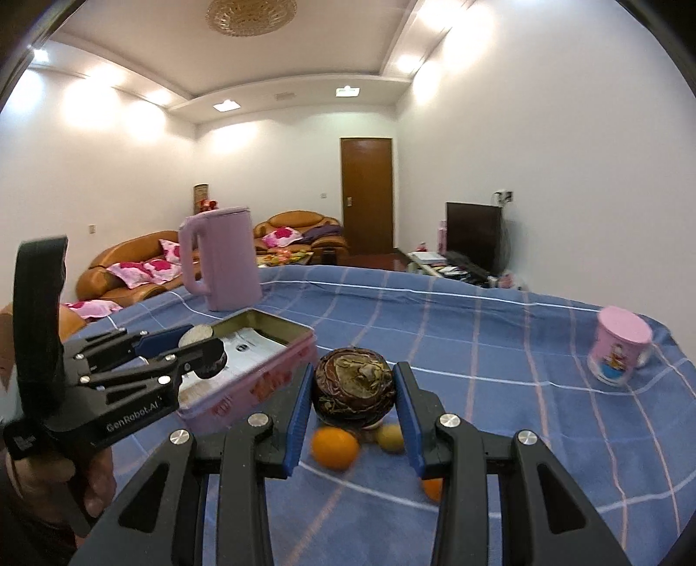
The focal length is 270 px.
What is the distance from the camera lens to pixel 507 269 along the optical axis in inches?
60.59

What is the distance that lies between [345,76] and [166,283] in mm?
3373

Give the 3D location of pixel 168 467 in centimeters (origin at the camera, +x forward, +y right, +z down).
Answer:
(5.0, -5.0, 4.6)

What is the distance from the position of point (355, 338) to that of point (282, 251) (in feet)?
8.908

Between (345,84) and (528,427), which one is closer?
(528,427)

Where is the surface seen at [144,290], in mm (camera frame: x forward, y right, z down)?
(1679, -1665, -73)

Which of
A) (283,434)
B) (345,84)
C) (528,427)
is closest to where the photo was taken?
(283,434)

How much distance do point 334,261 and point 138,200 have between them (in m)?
2.789

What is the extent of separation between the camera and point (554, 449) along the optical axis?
167 mm

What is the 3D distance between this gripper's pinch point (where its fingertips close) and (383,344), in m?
0.267

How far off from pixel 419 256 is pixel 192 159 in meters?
4.201

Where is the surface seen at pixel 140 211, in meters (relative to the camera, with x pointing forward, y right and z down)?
(2.488, -2.693, -1.123)

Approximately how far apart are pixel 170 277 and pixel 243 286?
2.257 meters

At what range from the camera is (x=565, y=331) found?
1.086 feet

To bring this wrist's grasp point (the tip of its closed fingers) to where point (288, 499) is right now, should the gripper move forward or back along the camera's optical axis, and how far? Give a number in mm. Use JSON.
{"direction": "forward", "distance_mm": 32}

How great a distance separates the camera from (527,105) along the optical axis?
0.973 m

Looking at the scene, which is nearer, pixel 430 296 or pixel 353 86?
pixel 430 296

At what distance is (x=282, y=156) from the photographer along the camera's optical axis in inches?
152.78

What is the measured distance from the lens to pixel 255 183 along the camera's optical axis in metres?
3.974

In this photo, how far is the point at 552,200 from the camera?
1.027 metres

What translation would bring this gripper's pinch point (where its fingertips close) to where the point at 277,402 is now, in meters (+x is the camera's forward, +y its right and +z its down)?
(-0.041, -0.027, 0.000)

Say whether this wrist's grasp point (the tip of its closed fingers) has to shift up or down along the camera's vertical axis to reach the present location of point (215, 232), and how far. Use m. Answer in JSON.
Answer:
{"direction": "up", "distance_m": 0.171}

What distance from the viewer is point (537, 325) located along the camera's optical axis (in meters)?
0.358

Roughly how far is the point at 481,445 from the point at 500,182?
191.1 cm

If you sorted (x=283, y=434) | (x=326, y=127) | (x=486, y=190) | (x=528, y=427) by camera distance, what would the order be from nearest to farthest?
(x=283, y=434) → (x=528, y=427) → (x=486, y=190) → (x=326, y=127)

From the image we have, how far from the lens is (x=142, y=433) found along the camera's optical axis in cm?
19.9

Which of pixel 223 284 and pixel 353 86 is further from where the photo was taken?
pixel 353 86
